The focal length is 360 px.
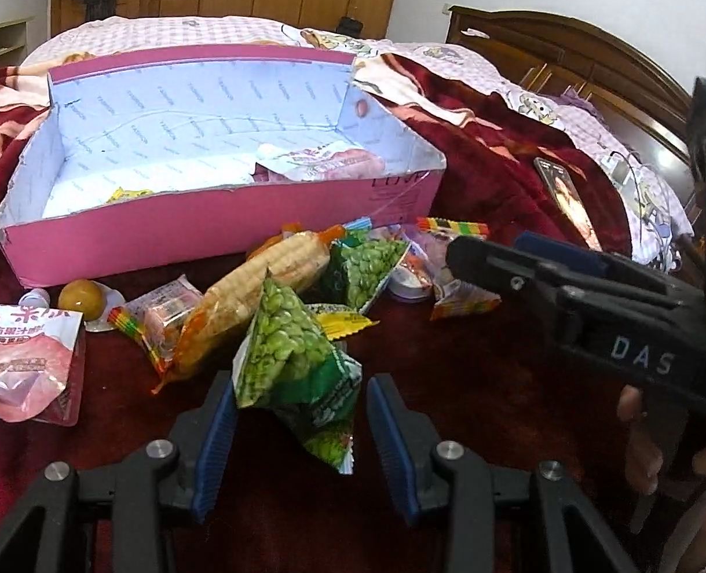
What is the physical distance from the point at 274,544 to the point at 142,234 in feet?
0.503

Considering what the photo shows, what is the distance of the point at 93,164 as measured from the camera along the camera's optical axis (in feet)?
0.734

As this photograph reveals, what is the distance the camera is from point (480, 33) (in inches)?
65.21

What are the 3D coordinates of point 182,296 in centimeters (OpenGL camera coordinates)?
(-8.1, -0.5, -15.5)

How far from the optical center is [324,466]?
12.5 cm

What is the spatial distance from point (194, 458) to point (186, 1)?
3.214 metres

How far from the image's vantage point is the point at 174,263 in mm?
184

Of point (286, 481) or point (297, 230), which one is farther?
point (297, 230)

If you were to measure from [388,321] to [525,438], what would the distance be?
3.74 inches

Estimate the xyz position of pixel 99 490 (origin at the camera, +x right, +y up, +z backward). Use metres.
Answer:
(-0.054, -0.046, -0.053)

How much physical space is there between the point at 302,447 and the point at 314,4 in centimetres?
319.3

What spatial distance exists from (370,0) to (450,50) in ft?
5.441

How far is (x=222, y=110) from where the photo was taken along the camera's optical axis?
0.905 ft

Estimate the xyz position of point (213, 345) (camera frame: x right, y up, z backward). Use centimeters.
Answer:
(-5.2, -2.2, -12.4)

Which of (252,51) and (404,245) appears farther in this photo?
(252,51)

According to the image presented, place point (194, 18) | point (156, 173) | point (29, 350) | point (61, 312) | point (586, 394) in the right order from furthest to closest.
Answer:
point (194, 18)
point (156, 173)
point (586, 394)
point (61, 312)
point (29, 350)

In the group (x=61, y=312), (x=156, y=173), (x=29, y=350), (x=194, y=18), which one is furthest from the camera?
(x=194, y=18)

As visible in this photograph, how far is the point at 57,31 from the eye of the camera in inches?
66.70

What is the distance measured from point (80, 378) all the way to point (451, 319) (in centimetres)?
19.0

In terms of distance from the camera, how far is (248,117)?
0.294 m

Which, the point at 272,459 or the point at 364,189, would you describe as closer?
the point at 272,459

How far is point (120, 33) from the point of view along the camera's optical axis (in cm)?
66.7

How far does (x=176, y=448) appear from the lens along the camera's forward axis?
0.227ft
